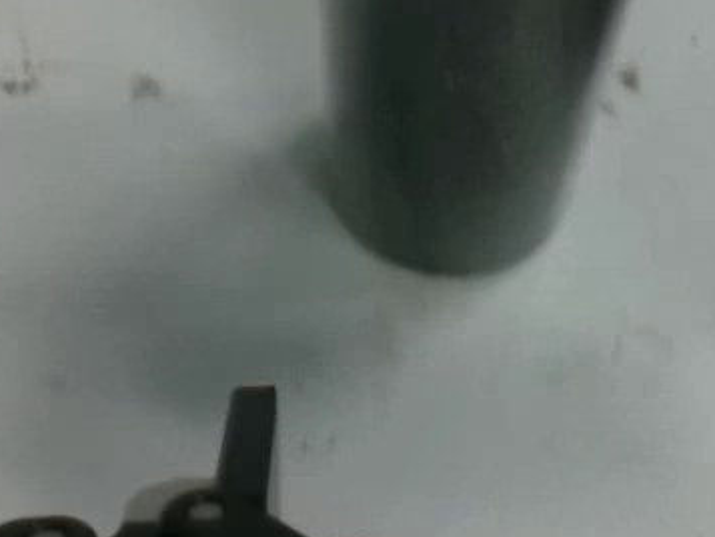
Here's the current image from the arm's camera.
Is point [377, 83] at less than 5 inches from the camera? no
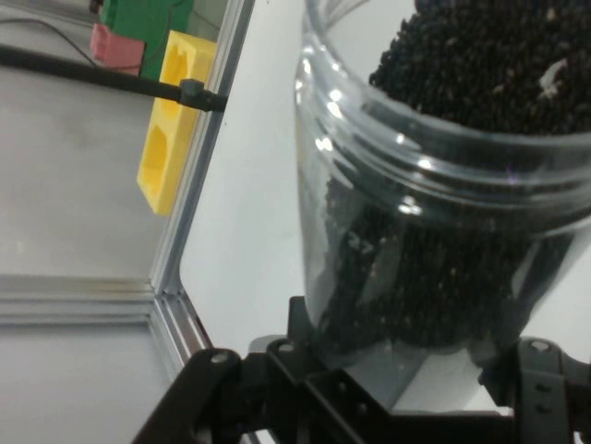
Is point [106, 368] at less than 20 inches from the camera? no
